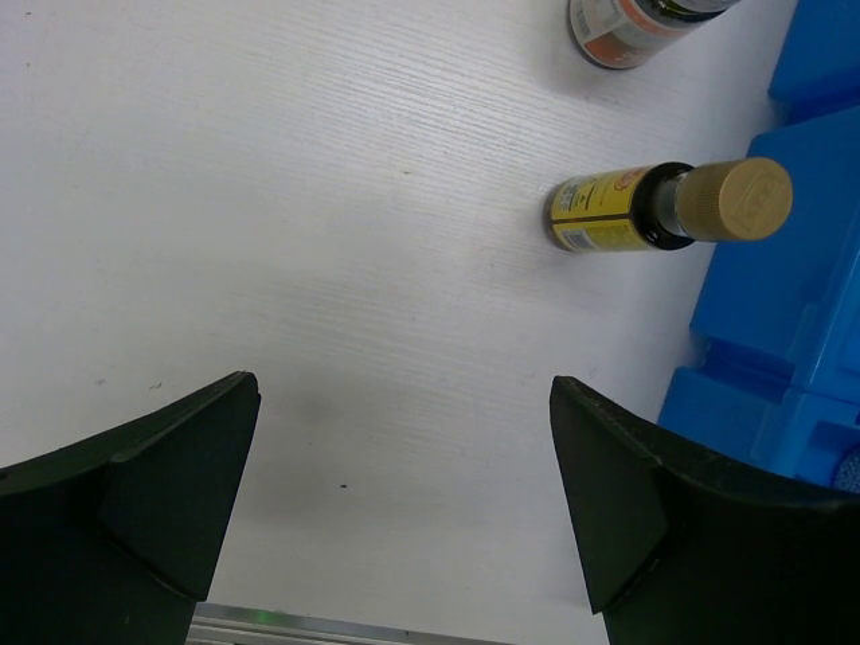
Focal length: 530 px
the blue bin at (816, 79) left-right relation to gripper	right
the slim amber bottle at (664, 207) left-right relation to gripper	right
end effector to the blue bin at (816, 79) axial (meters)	0.207
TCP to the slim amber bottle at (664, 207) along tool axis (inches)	3.4
